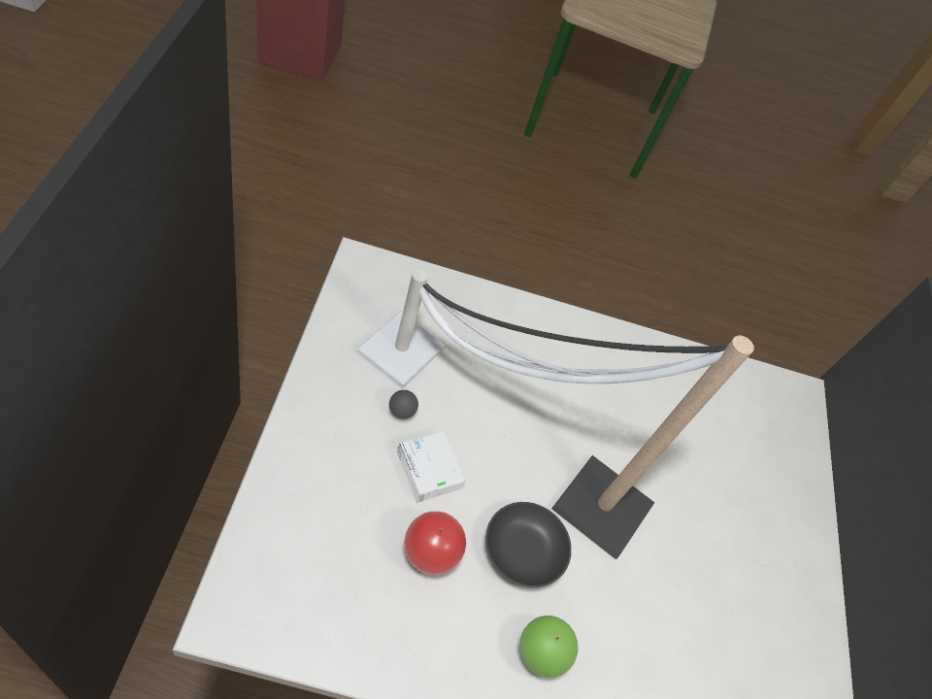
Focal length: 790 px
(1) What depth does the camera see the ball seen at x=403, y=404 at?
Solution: 112.5 cm.
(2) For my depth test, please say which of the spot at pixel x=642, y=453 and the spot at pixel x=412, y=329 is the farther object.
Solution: The spot at pixel x=412, y=329.
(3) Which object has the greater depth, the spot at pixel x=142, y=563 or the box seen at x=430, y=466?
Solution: The spot at pixel x=142, y=563.
